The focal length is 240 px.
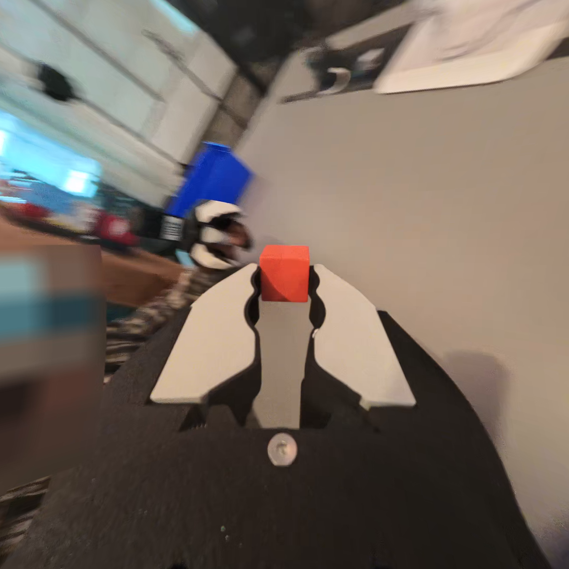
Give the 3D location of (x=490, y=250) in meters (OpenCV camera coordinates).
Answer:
(0.210, -0.034, 0.243)

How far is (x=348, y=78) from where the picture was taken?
50.9 centimetres

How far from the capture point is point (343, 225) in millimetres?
387

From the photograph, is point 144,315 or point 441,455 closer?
point 441,455

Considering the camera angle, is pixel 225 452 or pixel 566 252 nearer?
pixel 225 452

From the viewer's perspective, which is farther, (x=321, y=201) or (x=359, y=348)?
(x=321, y=201)

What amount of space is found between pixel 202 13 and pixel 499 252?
1478 mm

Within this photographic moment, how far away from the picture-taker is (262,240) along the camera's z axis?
1.765 feet

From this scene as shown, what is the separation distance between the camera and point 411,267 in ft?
0.960

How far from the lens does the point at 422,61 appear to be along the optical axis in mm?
378

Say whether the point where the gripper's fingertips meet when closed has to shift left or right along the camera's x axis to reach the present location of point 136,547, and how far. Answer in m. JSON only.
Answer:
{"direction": "left", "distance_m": 0.023}

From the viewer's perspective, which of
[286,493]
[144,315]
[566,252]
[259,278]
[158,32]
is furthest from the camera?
[158,32]

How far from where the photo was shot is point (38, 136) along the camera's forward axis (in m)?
3.397

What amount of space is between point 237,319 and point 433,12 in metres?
0.565

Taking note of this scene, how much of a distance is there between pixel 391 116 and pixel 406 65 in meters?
0.095

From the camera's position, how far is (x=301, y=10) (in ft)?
6.791

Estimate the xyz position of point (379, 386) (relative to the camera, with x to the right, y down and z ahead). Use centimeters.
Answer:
(2.6, 2.8, 6.6)

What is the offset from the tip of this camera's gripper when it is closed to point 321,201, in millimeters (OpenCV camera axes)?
(69, -145, 300)

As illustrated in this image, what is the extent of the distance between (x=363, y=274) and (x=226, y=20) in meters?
2.651

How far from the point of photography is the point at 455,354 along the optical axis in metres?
0.237

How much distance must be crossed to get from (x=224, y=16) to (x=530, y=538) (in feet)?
9.352

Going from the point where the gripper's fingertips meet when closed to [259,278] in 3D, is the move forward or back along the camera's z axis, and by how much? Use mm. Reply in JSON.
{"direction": "back", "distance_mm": 22}

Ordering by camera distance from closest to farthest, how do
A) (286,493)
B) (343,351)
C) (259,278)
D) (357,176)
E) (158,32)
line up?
(286,493) → (343,351) → (259,278) → (357,176) → (158,32)

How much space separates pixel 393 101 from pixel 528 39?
16.0cm

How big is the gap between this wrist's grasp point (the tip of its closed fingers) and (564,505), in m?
0.260

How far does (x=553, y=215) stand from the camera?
0.718ft

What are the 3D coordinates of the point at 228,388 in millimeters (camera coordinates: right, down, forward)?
(-15, 29, 66)
